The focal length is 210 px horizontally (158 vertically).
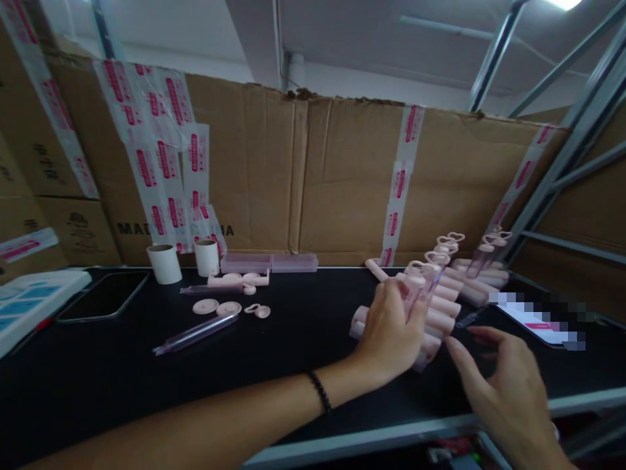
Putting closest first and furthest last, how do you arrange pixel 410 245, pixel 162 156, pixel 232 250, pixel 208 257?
pixel 162 156 → pixel 208 257 → pixel 232 250 → pixel 410 245

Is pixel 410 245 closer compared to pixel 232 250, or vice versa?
pixel 232 250

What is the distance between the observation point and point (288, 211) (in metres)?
0.50

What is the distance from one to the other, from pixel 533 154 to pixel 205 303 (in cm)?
86.1

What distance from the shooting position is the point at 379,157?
18.48 inches

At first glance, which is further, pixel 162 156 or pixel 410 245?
pixel 410 245

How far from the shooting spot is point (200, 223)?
1.600ft

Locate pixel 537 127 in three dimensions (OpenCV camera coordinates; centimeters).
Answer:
(51.2, -32.3, 46.8)

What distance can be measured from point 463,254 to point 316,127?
1.988ft

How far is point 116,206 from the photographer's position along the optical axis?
0.45 metres

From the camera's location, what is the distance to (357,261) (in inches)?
23.52

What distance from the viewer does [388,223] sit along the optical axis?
0.55m

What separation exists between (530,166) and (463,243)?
0.996 feet

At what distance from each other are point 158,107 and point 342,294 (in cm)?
60.8

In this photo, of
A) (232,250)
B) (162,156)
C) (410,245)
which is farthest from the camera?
(410,245)

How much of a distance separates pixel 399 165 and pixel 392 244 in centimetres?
26.9

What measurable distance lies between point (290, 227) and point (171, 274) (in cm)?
28.2

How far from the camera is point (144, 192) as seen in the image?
44.3 cm

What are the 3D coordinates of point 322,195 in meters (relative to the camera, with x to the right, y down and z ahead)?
(0.022, -0.120, 0.497)

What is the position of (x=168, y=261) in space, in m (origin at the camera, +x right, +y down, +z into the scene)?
(-0.292, 0.071, 0.442)

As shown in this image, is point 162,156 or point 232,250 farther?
point 232,250

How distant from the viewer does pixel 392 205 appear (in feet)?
1.74

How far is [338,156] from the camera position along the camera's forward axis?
1.501 ft
